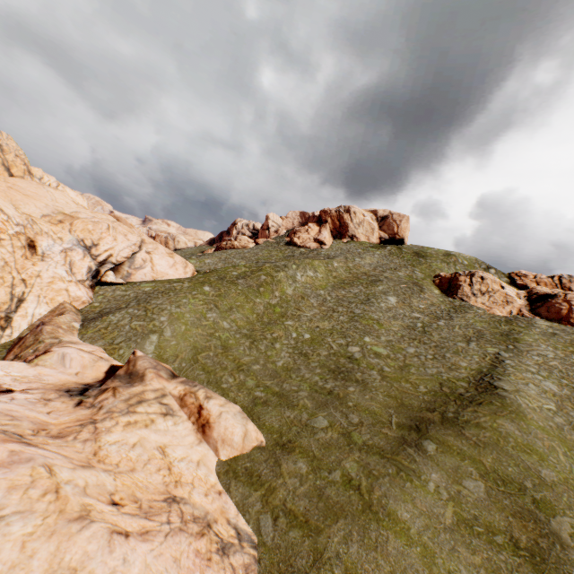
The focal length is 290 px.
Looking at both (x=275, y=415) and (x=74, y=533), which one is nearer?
(x=74, y=533)

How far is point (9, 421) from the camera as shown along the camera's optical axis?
1172 centimetres

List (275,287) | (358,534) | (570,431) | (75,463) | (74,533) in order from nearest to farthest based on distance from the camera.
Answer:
(74,533), (75,463), (358,534), (570,431), (275,287)

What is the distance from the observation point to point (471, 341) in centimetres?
3328

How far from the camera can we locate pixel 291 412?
2036 cm

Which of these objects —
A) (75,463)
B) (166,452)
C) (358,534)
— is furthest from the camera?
(166,452)

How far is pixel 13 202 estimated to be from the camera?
32469mm

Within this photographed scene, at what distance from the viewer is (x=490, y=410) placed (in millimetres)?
19844

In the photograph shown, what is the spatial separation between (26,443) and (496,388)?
94.2ft

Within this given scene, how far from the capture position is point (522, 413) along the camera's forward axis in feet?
64.0

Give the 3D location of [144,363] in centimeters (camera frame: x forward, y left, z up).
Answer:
(1961, 971, -524)

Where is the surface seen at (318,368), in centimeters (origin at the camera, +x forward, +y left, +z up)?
(2720, -302, -769)

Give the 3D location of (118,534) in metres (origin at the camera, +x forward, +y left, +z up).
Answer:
(7.43, 4.35, -6.39)

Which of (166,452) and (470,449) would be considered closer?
(166,452)

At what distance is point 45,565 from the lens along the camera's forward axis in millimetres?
6137

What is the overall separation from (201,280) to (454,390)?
31.8 m

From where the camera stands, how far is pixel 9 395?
46.7ft

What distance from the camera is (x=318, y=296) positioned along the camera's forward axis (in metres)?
44.8

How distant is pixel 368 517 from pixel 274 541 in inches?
163

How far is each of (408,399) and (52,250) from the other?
123 feet

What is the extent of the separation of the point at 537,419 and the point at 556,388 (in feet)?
23.8

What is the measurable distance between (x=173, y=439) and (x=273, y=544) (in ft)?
23.2

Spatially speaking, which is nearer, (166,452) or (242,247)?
(166,452)
